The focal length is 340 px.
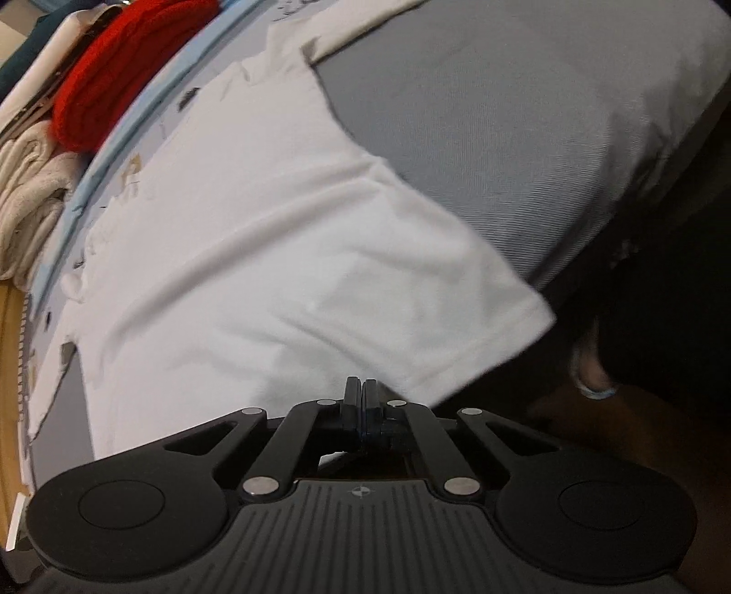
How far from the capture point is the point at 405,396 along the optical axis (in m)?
0.165

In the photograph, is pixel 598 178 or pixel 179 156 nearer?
pixel 598 178

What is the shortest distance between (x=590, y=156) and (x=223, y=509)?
8.51 inches

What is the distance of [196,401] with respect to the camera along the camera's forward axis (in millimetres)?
230

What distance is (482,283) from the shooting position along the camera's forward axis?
0.530 feet

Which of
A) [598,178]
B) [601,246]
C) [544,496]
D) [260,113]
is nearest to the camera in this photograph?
[544,496]

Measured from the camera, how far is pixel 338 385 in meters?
0.182

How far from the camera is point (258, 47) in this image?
0.402 meters

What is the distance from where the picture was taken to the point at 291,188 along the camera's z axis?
240 mm

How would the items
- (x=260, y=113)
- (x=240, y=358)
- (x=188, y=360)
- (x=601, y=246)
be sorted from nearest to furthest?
(x=601, y=246), (x=240, y=358), (x=188, y=360), (x=260, y=113)

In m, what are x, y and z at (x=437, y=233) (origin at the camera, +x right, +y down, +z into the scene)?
(0.040, -0.039, 0.177)

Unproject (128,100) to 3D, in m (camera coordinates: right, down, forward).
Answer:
(-0.648, -0.570, 0.651)

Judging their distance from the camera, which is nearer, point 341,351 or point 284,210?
point 341,351

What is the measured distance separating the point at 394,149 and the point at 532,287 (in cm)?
12.4

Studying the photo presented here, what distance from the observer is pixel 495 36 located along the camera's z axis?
20.0cm

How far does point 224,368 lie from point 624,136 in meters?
0.302

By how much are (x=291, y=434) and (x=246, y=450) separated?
0.012m

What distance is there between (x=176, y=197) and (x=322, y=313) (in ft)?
0.881

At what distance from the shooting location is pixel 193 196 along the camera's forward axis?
31.5 cm

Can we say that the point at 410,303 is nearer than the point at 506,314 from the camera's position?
No

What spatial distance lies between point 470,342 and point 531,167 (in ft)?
0.338

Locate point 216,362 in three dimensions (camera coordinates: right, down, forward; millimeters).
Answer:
(-105, 41, 229)

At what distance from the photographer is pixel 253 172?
0.272 meters
